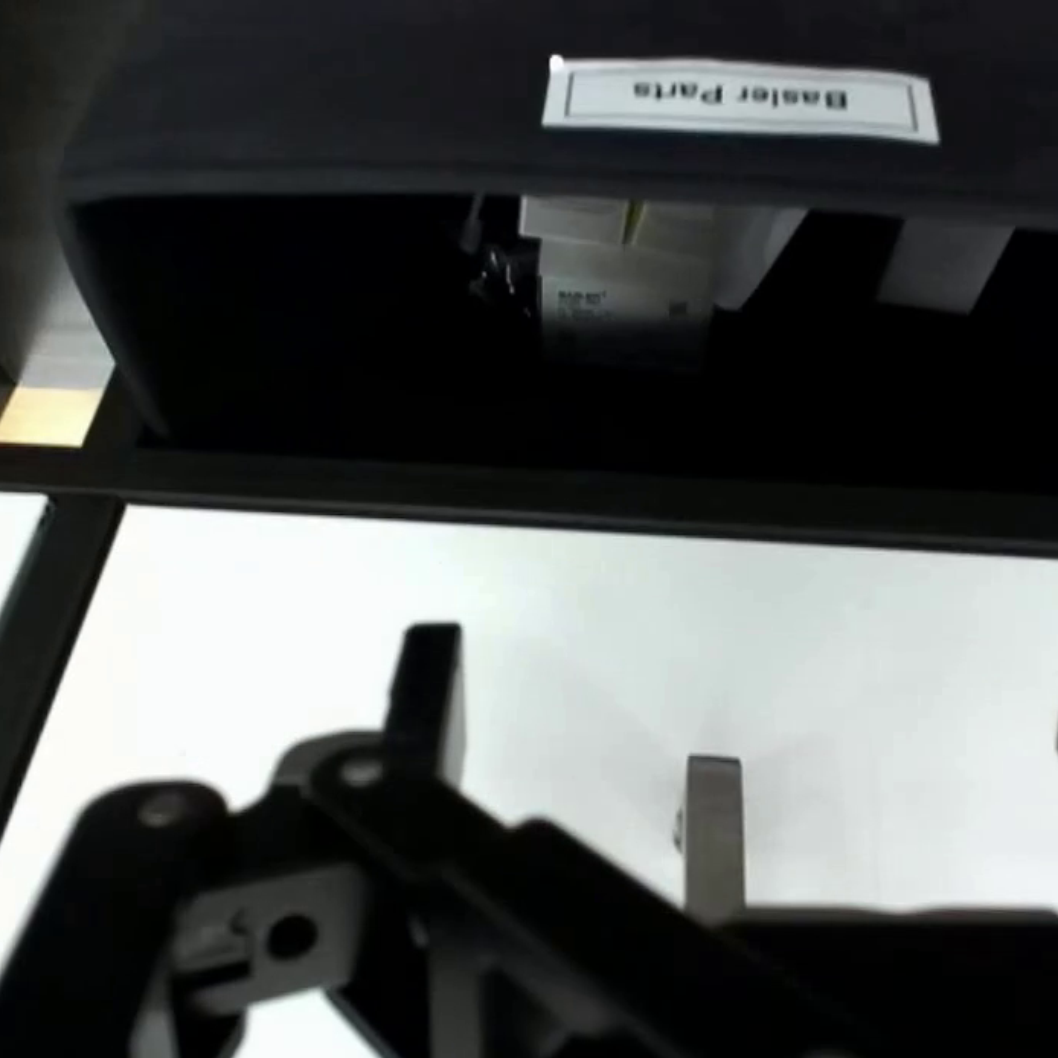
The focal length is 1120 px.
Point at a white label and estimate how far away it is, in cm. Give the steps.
Position in the image: (691, 96)
Opposite edges: (547, 90), (931, 107)
Size in pixels = √((931 - 547)² + (107 - 90)²) = 384 px
Physical size ≈ 8.8 cm
Depth = focal length · physical size / size in pixels = 1120 · 8.8 / 384 = 25.7 cm
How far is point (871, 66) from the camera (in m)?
0.265
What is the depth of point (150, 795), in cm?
10.6
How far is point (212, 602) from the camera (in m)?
0.296
